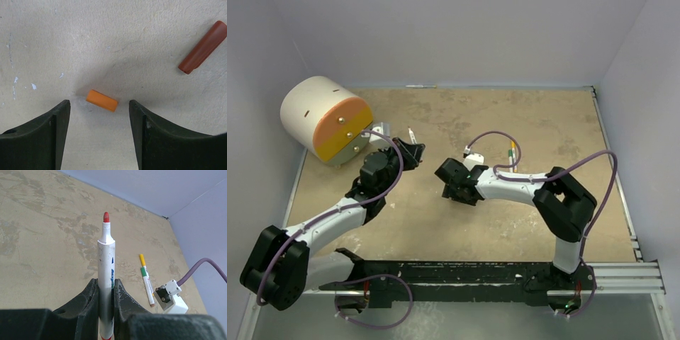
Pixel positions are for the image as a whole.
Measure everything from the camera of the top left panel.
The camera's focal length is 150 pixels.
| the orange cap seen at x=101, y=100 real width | 0.013 m |
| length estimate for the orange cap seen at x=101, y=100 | 0.031 m |
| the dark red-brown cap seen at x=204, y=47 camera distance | 0.116 m |
